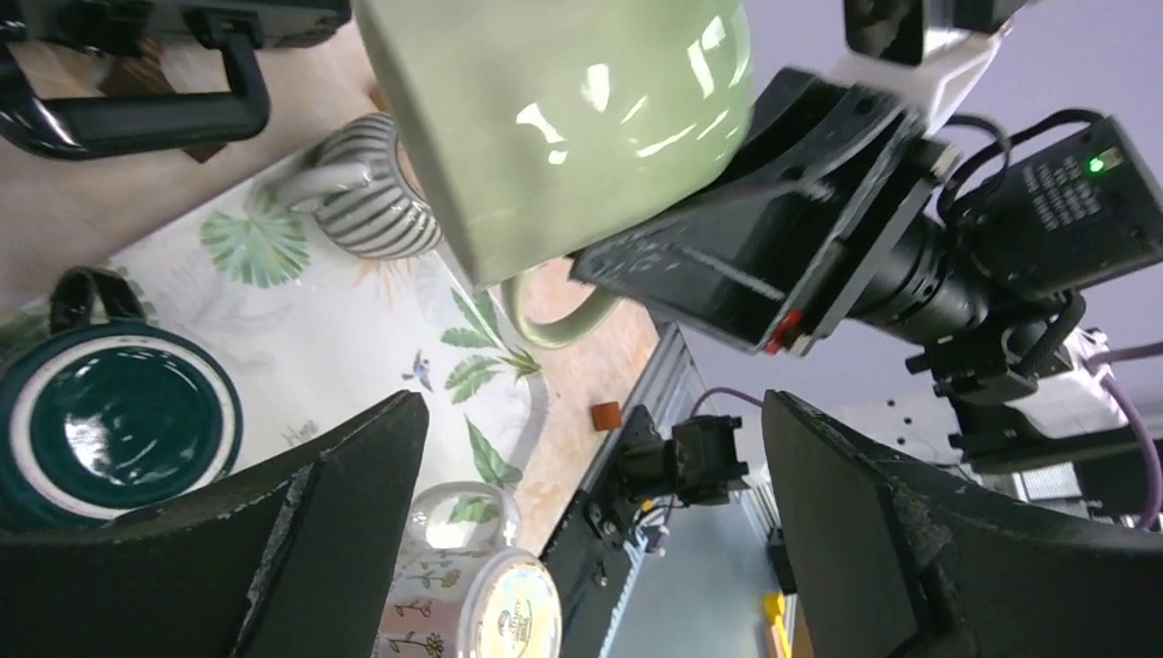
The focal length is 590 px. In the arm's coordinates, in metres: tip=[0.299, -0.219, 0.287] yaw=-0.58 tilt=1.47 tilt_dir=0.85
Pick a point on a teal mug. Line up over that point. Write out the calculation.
Teal mug: at (118, 396)
Where the gripper would land: (143, 529)
Error right in the picture ≈ -0.051 m
Error up in the picture ≈ 0.029 m
Picture right, in the arm's axes = (cos(yaw), sin(yaw)) = (cos(-0.58), sin(-0.58)) = (0.836, -0.548)
Picture up, in the arm's axes = (-sin(yaw), cos(yaw)) = (0.548, 0.836)
Move = error right · picture right + error up · picture up = -0.051 · (0.836, -0.548) + 0.029 · (0.548, 0.836) = (-0.027, 0.052) m
Target = tip + move = (0.299, -0.219) + (-0.027, 0.052) = (0.272, -0.167) m
Length of the move = √((-0.027)² + 0.052²) = 0.059 m
Lined up already (within 0.02 m)? 0.059 ≥ 0.02, so no
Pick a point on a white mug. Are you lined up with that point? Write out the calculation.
White mug: at (473, 603)
Where the gripper would land: (143, 529)
Error right in the picture ≈ 0.117 m
Error up in the picture ≈ -0.029 m
Picture right, in the arm's axes = (cos(yaw), sin(yaw)) = (cos(-0.58), sin(-0.58)) = (0.836, -0.548)
Picture up, in the arm's axes = (-sin(yaw), cos(yaw)) = (0.548, 0.836)
Move = error right · picture right + error up · picture up = 0.117 · (0.836, -0.548) + (-0.029) · (0.548, 0.836) = (0.082, -0.088) m
Target = tip + move = (0.299, -0.219) + (0.082, -0.088) = (0.381, -0.307) m
Length of the move = √(0.082² + (-0.088)²) = 0.120 m
Lined up (within 0.02 m)? 0.120 ≥ 0.02, so no
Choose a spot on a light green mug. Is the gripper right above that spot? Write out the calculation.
Light green mug: at (571, 103)
Where the gripper would land: (143, 529)
Error right in the picture ≈ -0.042 m (measured parallel to the ground, though from here the point appears right of the landing spot)
Error up in the picture ≈ 0.054 m
Picture right, in the arm's axes = (cos(yaw), sin(yaw)) = (cos(-0.58), sin(-0.58)) = (0.836, -0.548)
Picture up, in the arm's axes = (-sin(yaw), cos(yaw)) = (0.548, 0.836)
Move = error right · picture right + error up · picture up = -0.042 · (0.836, -0.548) + 0.054 · (0.548, 0.836) = (-0.006, 0.068) m
Target = tip + move = (0.299, -0.219) + (-0.006, 0.068) = (0.293, -0.151) m
Length of the move = √((-0.006)² + 0.068²) = 0.068 m
Lined up (within 0.02 m)? 0.068 ≥ 0.02, so no
